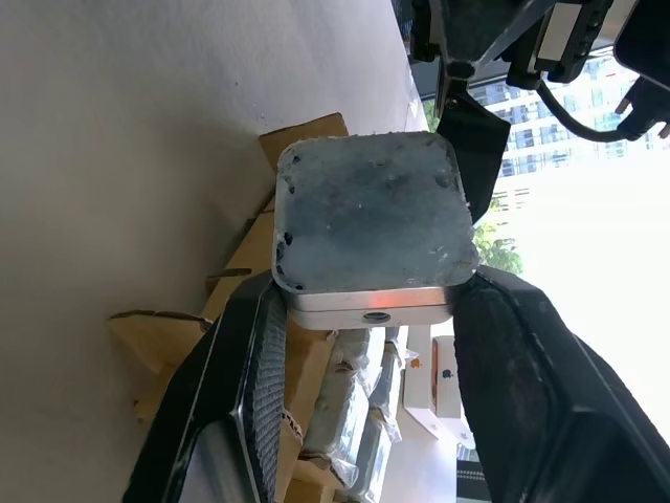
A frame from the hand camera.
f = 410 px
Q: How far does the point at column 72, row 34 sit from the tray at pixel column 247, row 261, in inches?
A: Just about 3.9 inches.
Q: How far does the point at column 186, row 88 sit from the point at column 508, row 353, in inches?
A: Just about 6.7 inches.
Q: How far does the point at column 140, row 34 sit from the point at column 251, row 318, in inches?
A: Just about 5.6 inches.
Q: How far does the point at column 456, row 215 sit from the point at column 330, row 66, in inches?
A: Just about 10.7 inches.
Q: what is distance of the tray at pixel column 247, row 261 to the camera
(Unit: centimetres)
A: 17.1 centimetres from the camera.
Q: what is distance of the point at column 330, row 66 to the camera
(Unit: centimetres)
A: Somewhere near 32.9 centimetres.
